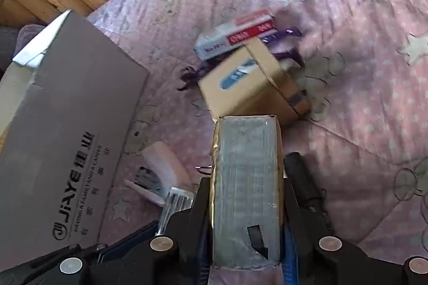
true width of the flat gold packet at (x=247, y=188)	0.023 m
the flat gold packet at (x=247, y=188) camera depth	0.095 m
